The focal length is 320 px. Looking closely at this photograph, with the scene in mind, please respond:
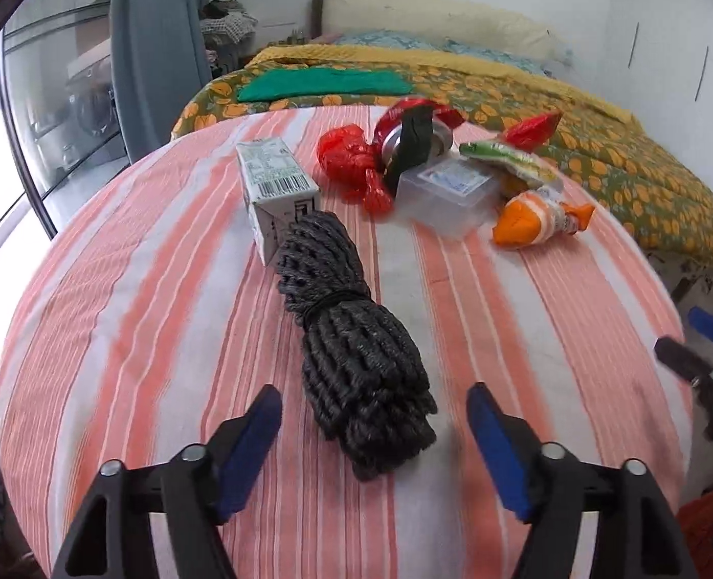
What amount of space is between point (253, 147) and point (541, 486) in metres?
0.256

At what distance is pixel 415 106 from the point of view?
0.198 meters

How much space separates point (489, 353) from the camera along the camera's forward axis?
15.2 centimetres

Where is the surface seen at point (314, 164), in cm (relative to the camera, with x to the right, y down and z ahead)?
(-4.2, -12.4, 29.3)

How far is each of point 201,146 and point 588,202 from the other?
0.490 meters

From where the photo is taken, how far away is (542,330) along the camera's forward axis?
163 millimetres

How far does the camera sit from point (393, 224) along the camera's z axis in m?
0.226

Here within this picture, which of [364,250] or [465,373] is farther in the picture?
[364,250]

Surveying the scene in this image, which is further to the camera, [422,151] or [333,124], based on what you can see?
[333,124]

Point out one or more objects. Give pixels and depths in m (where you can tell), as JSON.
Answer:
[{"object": "milk carton", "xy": [273, 184], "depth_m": 0.168}, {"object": "orange wrapper", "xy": [535, 218], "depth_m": 0.192}, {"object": "clear plastic box", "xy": [448, 190]}, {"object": "red bag", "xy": [348, 158], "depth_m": 0.241}, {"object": "striped tablecloth", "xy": [121, 303], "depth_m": 0.171}]

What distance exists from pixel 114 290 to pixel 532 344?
280 millimetres

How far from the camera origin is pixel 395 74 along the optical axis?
0.642 meters

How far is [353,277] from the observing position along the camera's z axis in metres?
0.140

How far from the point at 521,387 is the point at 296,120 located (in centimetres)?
42.6

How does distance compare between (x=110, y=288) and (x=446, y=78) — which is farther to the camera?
(x=446, y=78)

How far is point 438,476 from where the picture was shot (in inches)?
4.31

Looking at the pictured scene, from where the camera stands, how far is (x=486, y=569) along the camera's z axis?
79 millimetres

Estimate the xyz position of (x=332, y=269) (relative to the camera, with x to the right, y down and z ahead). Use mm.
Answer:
(-11, -9, 140)
